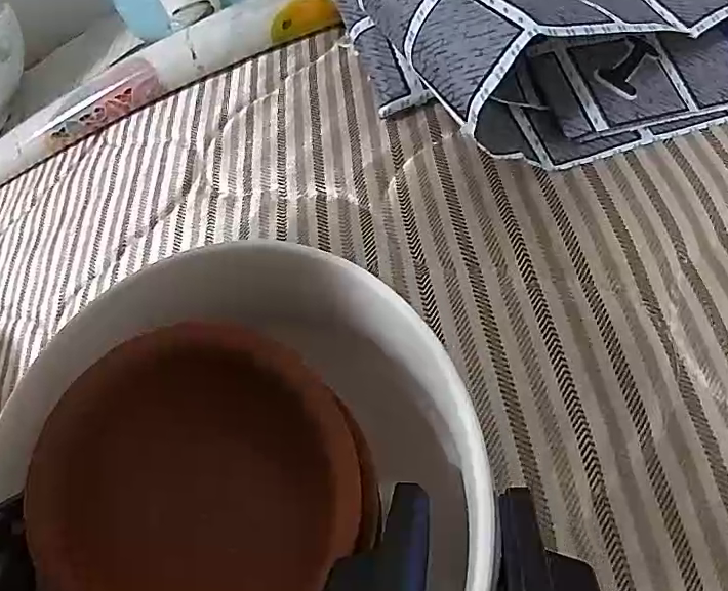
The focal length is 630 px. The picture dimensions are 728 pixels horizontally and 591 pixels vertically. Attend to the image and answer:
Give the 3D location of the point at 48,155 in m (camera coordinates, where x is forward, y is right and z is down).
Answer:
(0.336, -0.189, -0.085)

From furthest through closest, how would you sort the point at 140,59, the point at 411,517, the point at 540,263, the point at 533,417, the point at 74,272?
the point at 140,59 > the point at 74,272 > the point at 540,263 > the point at 533,417 > the point at 411,517

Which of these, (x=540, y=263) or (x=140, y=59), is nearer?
(x=540, y=263)

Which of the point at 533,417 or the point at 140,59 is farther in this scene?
the point at 140,59

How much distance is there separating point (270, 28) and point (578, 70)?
0.163m

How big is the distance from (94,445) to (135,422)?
0.011 meters

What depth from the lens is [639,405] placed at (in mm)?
155

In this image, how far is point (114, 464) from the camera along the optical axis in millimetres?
128

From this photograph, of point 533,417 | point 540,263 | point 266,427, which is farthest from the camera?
point 540,263

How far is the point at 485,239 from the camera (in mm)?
200

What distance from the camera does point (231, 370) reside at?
132 millimetres

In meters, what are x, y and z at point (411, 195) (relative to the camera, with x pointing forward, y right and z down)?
(0.223, 0.016, -0.036)

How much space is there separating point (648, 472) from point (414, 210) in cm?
11.8

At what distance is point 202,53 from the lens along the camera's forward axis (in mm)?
305

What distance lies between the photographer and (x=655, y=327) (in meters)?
0.166

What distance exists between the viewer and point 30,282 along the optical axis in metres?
0.280

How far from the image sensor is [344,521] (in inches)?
4.41

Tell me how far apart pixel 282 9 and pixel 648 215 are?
8.19 inches

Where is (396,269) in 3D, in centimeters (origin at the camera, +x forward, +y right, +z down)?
(20.7, 1.0, -0.8)

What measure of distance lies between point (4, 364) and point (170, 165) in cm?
12.0

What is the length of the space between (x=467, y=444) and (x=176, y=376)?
6.9 centimetres

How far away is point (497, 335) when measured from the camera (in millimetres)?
181

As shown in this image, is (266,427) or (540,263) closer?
(266,427)
